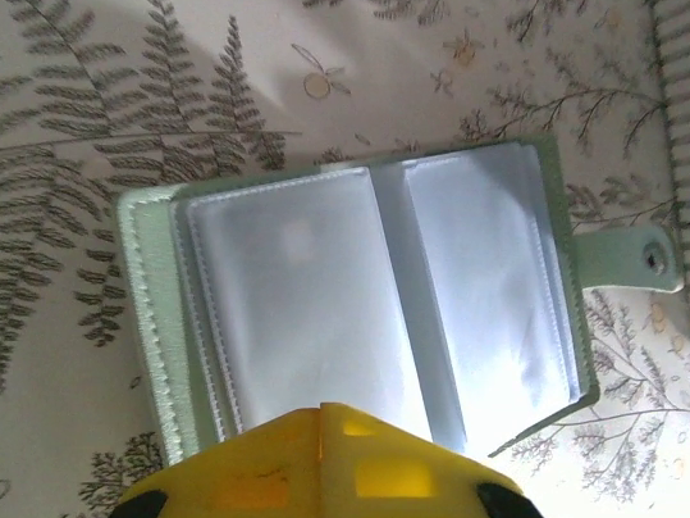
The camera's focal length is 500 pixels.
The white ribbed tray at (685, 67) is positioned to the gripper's right.
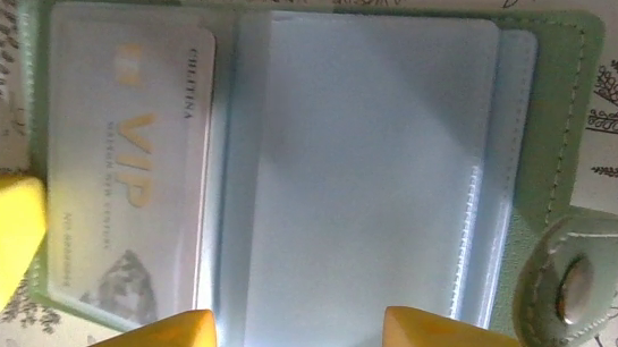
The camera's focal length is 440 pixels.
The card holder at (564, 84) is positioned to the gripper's right.
